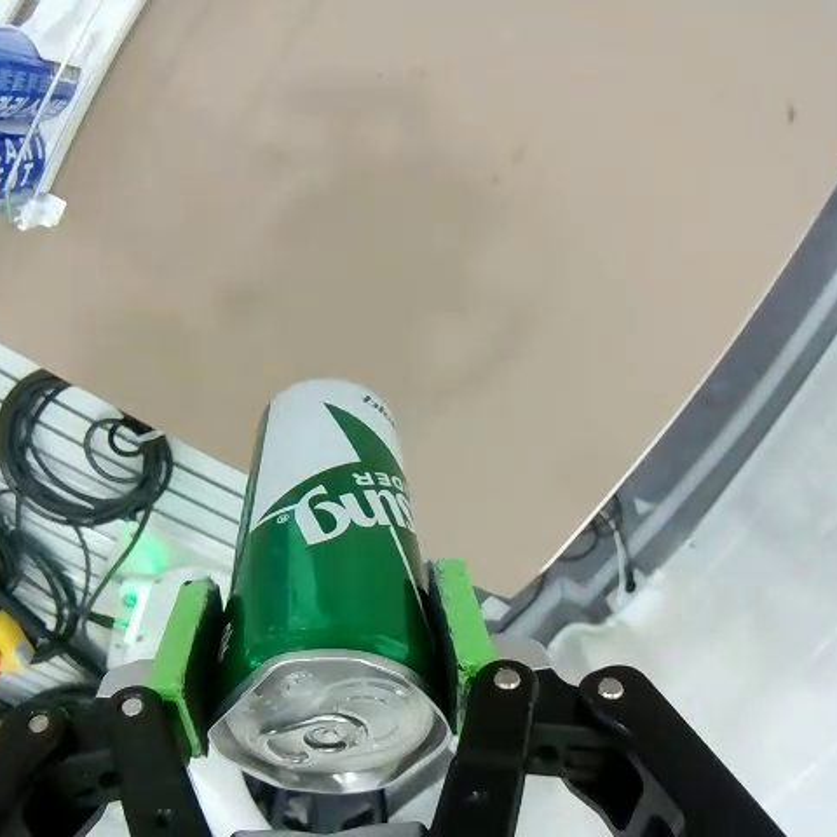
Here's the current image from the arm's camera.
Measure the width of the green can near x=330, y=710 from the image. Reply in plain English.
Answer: 4.2 cm wide.
